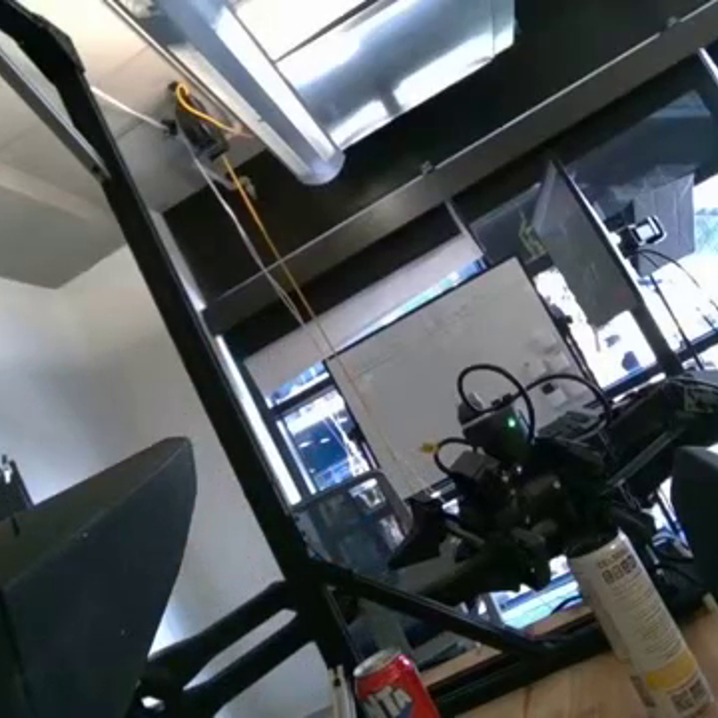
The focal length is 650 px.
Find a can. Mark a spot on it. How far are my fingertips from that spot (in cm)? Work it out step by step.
Where the fingertips would meet: pixel (450, 470), depth ≈ 10.9 cm
Can: pixel (617, 587), depth ≈ 54.9 cm
Ahead = object depth - fingertip depth = 54.9 - 10.9 = 44.0 cm
Right of the fingertips ≈ 18.5 cm
Down from the fingertips ≈ 17.5 cm
Straight-line distance = √(ahead² + right² + down²) = √(44.0² + 18.5² + 17.5²) = 50.8 cm
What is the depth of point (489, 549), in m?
0.625
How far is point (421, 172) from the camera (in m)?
3.230
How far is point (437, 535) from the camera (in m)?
0.688
